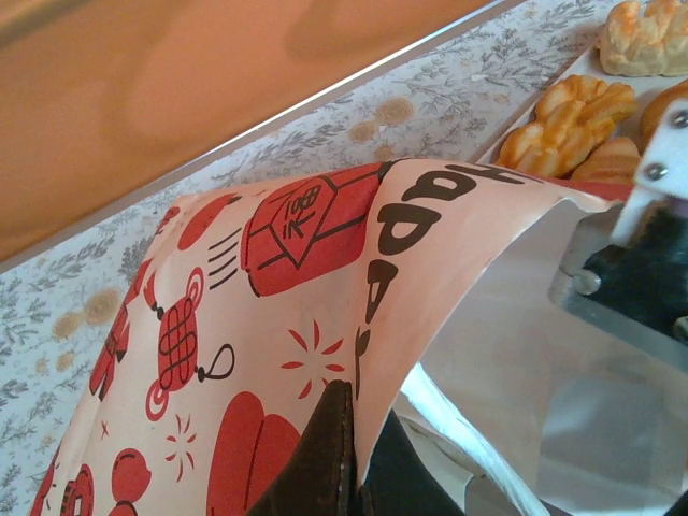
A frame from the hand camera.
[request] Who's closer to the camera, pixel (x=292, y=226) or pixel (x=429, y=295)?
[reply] pixel (x=429, y=295)
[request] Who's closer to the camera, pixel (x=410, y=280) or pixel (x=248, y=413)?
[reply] pixel (x=410, y=280)
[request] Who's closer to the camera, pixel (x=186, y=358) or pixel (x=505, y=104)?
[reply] pixel (x=186, y=358)
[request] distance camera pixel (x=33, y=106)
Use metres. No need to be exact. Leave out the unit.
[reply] 0.40
